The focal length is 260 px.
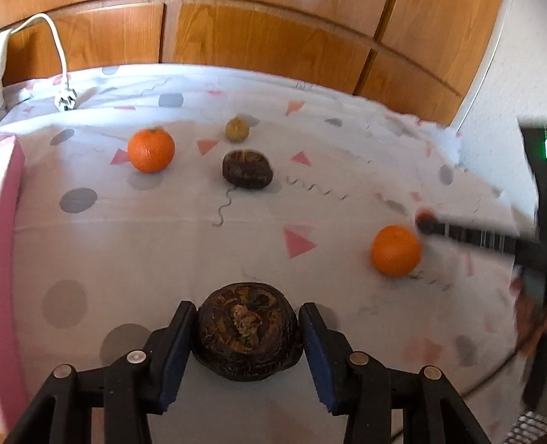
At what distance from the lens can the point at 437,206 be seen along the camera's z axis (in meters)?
0.312

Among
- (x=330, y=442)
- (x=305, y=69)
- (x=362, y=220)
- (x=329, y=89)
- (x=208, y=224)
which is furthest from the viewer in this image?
(x=329, y=89)

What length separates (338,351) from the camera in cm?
7.8

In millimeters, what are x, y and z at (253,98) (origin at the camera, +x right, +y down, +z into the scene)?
(-22, -163, 311)

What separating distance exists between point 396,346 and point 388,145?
0.329 m

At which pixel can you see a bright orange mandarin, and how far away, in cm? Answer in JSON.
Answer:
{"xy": [150, 150], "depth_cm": 17.6}

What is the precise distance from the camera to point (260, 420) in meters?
0.095

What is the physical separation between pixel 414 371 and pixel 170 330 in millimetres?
154

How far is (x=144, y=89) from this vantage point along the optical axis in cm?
30.5

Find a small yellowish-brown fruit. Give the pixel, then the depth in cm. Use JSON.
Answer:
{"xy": [236, 129], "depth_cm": 25.2}

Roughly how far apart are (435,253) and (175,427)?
0.270 m

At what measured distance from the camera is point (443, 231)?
18.3 cm

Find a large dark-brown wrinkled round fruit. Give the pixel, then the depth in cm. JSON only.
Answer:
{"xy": [247, 331], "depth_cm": 9.2}

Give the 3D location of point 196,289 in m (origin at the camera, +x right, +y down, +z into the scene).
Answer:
(-0.043, 0.038, 0.136)

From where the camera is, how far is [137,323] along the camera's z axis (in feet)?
0.363

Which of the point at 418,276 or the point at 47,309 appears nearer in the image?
the point at 47,309

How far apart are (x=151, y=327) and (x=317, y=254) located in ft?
0.399

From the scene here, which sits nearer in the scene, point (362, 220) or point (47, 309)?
point (47, 309)

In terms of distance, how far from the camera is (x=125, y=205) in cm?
16.1

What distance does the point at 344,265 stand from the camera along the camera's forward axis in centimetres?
18.4
